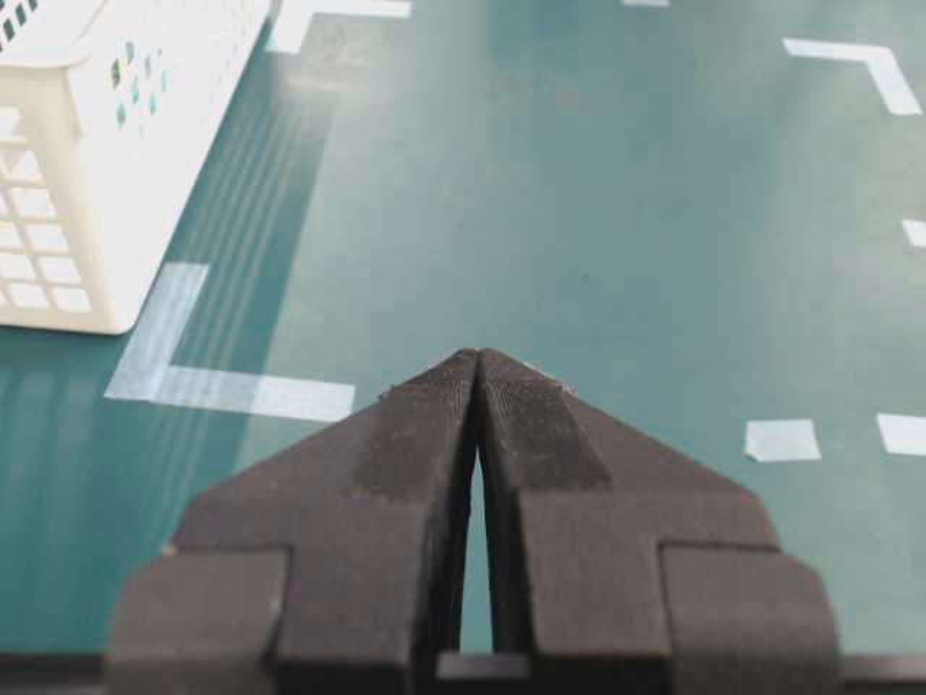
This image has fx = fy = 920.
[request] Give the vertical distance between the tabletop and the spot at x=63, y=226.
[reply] It's 2.3 inches up.
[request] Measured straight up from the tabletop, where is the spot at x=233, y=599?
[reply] Its height is 8.1 inches.
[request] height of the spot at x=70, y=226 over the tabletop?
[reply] Its height is 2.3 inches.
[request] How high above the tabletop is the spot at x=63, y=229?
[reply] Its height is 2.3 inches.
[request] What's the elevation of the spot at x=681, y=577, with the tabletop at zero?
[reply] It's 8.2 inches up.
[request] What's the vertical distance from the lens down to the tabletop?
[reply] It's 10.2 inches up.
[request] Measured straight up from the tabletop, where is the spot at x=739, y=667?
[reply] Its height is 8.2 inches.
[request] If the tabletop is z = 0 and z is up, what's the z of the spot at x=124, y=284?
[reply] Its height is 1.0 inches.
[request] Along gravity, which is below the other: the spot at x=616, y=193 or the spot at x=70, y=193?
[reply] The spot at x=616, y=193 is lower.
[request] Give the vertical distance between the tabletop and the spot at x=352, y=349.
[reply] Its height is 0.0 inches.
